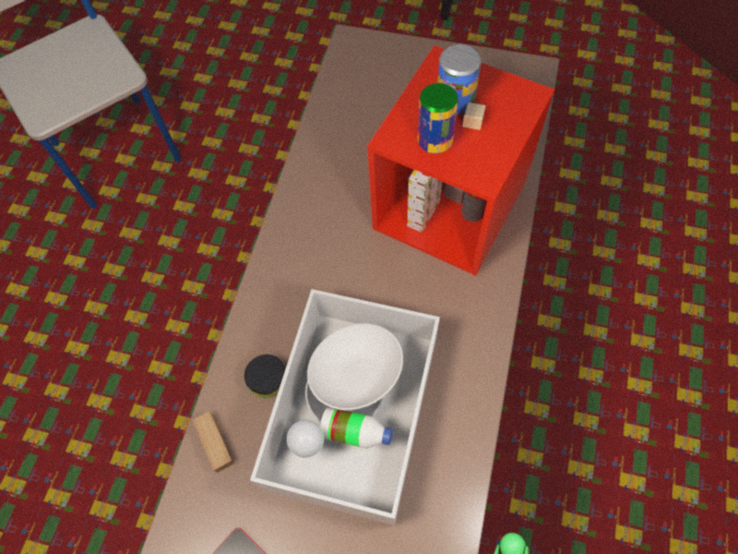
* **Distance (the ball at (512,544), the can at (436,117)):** 0.7 metres
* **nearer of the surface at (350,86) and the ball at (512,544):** the ball at (512,544)
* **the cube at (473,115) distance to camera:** 1.2 metres
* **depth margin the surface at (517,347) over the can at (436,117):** 1.2 metres
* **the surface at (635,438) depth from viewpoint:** 2.1 metres
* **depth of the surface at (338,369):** 1.3 metres
